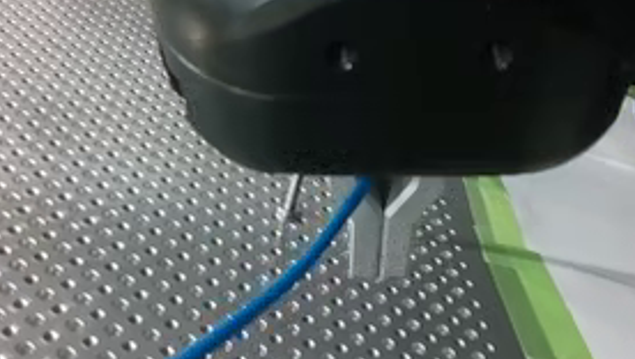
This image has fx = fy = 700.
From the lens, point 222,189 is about 51.4 cm away.
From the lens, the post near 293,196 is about 50.3 cm away.
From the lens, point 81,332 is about 37.2 cm away.
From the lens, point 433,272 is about 49.4 cm away.
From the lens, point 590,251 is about 58.0 cm away.
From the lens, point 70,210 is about 45.4 cm away.
